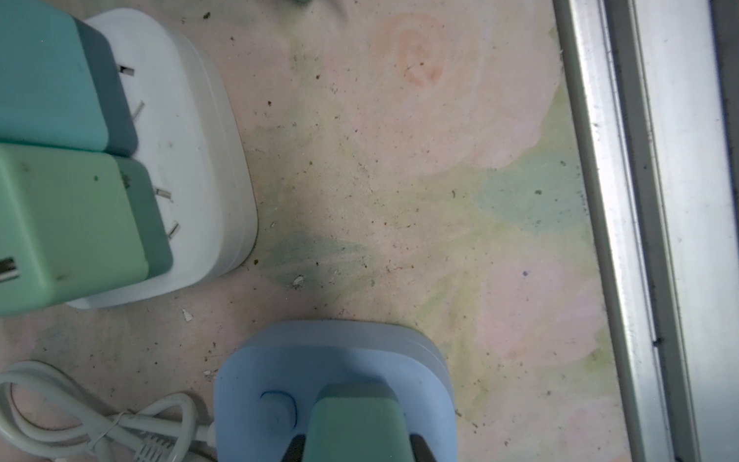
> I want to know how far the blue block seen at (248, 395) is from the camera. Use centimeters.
11.0
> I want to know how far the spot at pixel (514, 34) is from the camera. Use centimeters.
12.5
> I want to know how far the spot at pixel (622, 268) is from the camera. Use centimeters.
12.8
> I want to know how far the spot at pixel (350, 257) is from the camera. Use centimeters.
14.2
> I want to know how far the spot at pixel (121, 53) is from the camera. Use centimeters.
11.5
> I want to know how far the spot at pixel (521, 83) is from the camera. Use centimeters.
12.6
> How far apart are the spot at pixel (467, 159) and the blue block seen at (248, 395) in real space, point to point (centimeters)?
11.4
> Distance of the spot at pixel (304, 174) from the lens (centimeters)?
14.1
